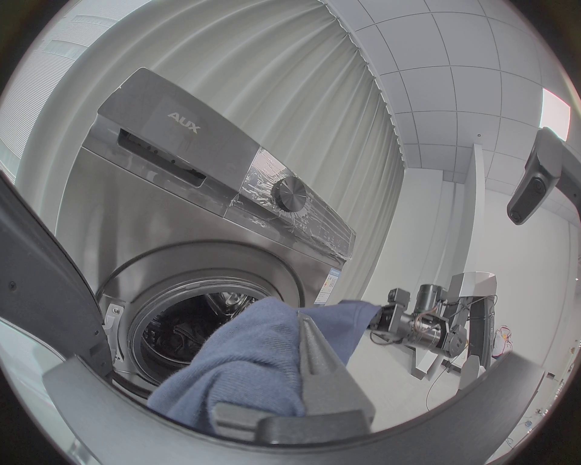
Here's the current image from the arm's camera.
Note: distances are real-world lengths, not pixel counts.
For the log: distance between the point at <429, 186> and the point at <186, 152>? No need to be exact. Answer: 325 cm.
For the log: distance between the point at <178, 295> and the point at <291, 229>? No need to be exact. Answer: 21 cm.
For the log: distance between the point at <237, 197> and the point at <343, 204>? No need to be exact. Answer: 122 cm.
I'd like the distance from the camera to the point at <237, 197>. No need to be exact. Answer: 20 cm.
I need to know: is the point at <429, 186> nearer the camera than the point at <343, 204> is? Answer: Nope.
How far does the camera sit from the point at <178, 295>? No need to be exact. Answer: 19 cm.
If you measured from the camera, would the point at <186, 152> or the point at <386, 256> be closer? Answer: The point at <186, 152>.
